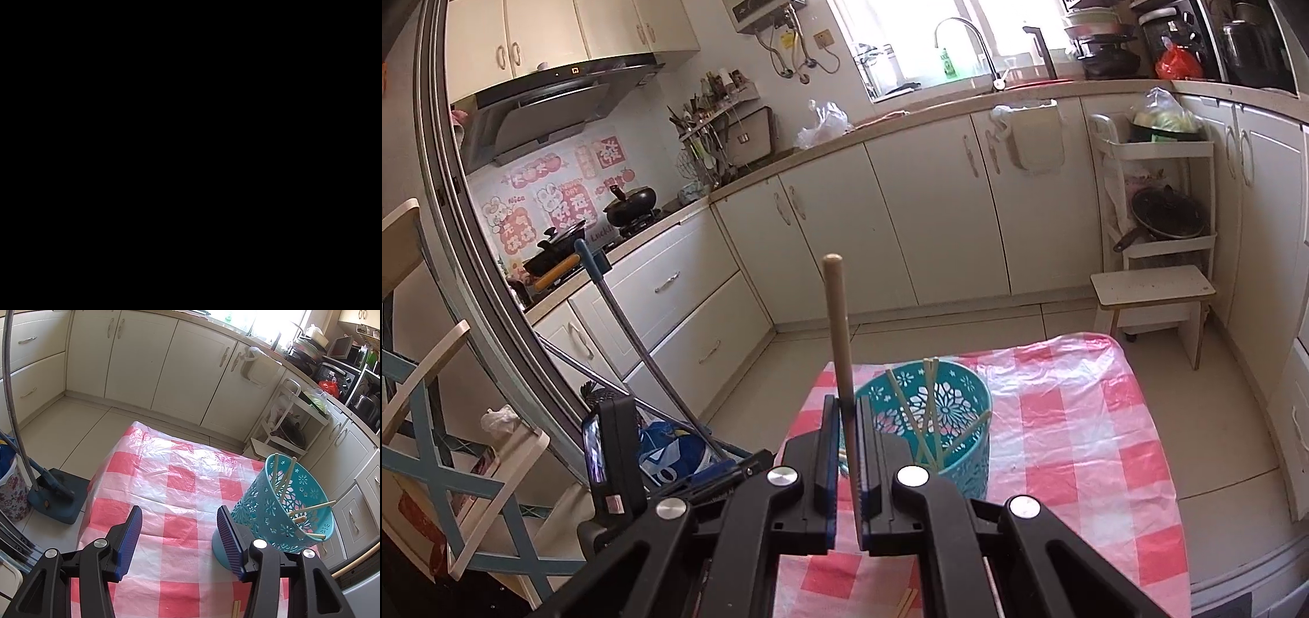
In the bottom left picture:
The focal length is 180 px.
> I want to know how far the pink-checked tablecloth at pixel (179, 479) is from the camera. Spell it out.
thirty-three centimetres
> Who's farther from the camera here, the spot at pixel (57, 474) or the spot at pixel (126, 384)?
the spot at pixel (126, 384)
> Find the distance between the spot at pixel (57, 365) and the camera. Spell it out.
eighty-one centimetres
